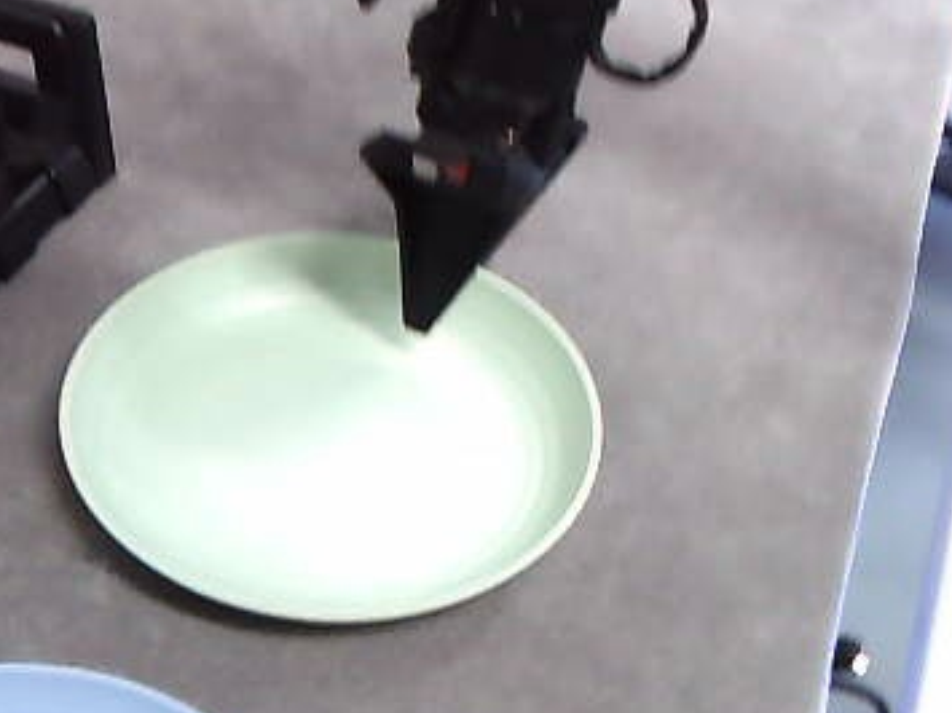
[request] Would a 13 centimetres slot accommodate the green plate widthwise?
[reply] Nope
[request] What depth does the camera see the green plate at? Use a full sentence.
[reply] The green plate is at a depth of 46.5 centimetres.
